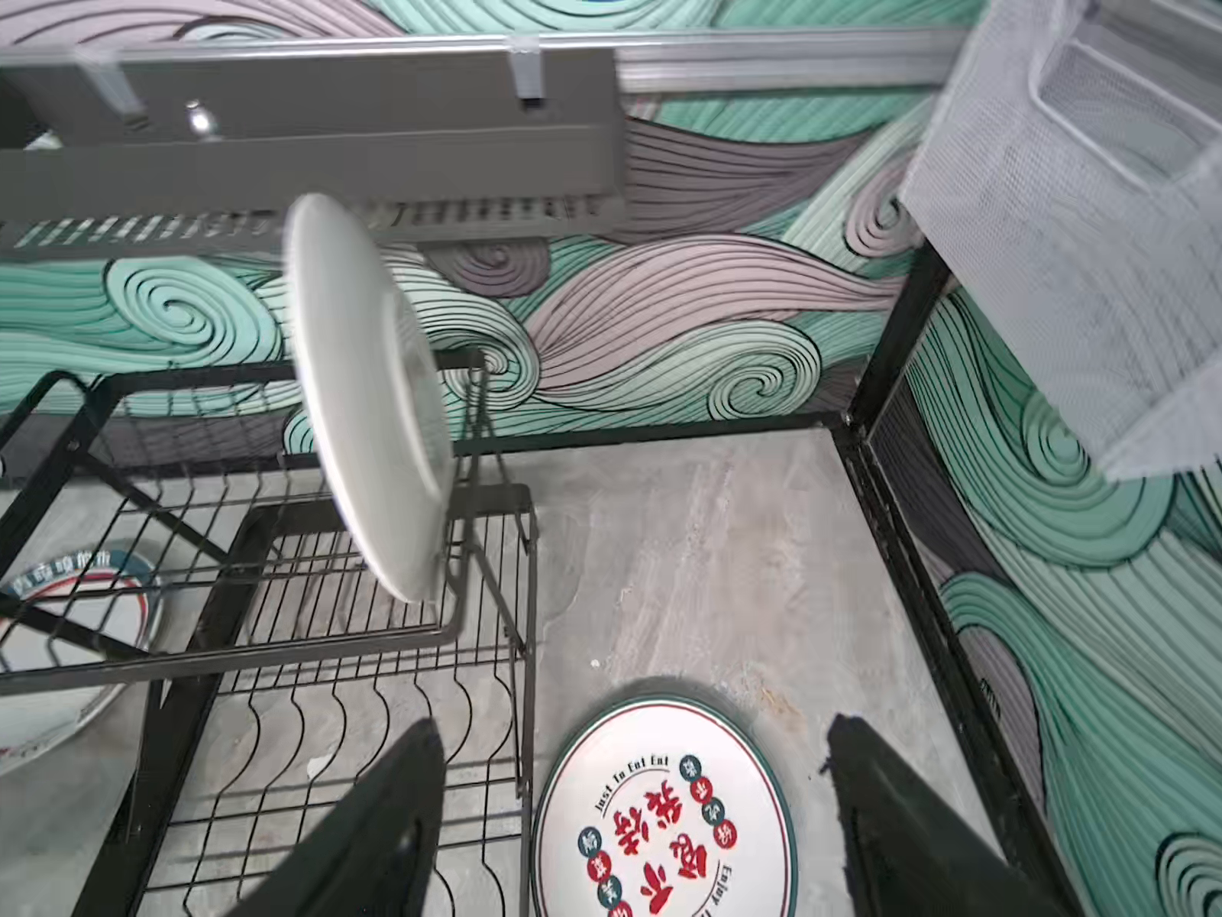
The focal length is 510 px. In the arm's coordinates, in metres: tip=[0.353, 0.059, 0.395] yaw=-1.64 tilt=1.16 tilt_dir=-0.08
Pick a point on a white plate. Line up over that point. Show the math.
White plate: at (376, 463)
Where the gripper would land: (616, 873)
Offset right in the image ≈ -0.110 m
Offset up in the image ≈ 0.119 m
Image right, in the arm's axes = (cos(yaw), sin(yaw)) = (cos(-1.64), sin(-1.64)) = (-0.069, -0.998)
Image up, in the arm's axes = (-sin(yaw), cos(yaw)) = (0.998, -0.069)
Move = offset right × image right + offset up × image up = -0.110 × (-0.069, -0.998) + 0.119 × (0.998, -0.069) = (0.126, 0.102) m
Goal = tip + move = (0.353, 0.059) + (0.126, 0.102) = (0.479, 0.161) m
Distance to move = √(0.126² + 0.102²) = 0.162 m
Already lined up (within 0.02 m)? 0.162 ≥ 0.02, so no
